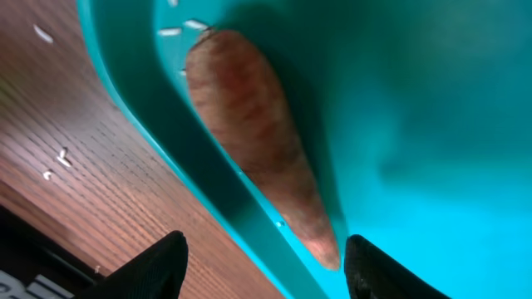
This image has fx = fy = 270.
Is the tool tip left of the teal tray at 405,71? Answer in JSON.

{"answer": true}

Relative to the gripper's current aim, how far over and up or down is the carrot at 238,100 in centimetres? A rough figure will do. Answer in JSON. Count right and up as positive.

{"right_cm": -1, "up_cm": 5}

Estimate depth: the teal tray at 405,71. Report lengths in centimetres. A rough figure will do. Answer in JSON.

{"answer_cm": 9}

